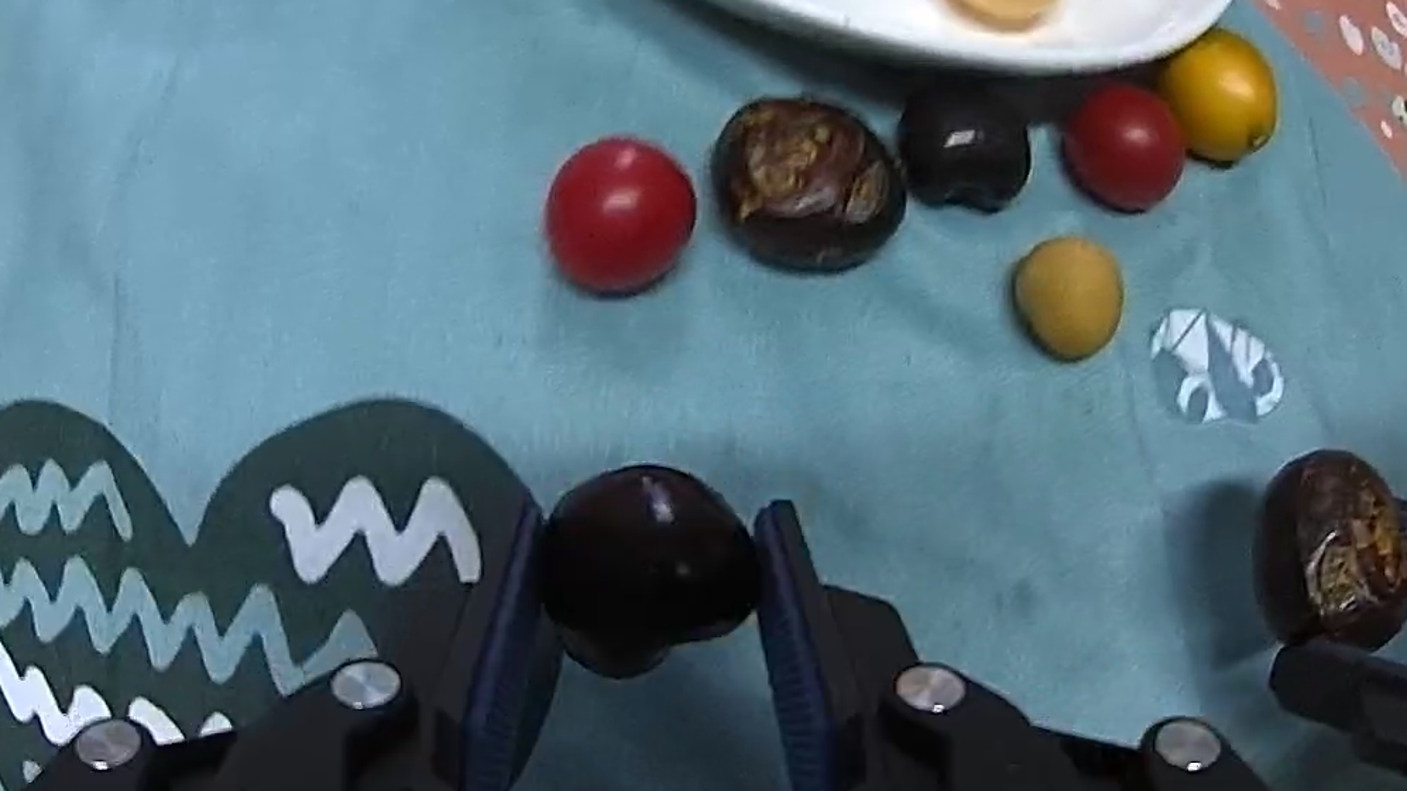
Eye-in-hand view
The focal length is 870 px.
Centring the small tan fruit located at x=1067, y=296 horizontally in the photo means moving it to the left.
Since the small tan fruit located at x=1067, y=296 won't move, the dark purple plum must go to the right in the image to meet it.
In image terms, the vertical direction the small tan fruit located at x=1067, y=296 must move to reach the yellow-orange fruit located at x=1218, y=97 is up.
